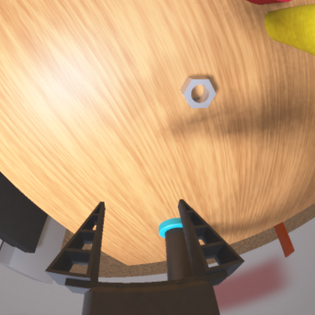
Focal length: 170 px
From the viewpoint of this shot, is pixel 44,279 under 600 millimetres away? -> No
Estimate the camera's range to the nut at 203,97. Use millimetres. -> 212 millimetres
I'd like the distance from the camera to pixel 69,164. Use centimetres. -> 27.2 centimetres
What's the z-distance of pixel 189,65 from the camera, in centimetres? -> 19.3 centimetres
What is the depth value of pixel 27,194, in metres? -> 0.318 metres
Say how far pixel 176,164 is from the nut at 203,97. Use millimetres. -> 126 millimetres
